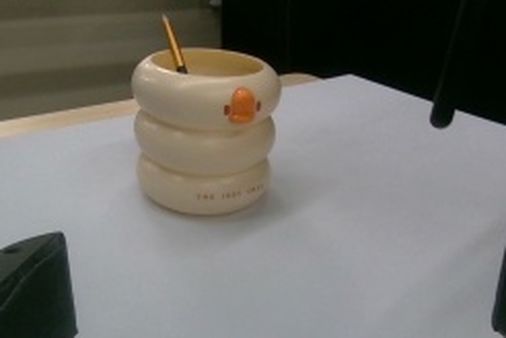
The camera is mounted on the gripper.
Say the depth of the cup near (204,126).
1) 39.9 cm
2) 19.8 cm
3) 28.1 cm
3
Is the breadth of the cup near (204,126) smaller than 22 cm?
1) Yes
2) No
1
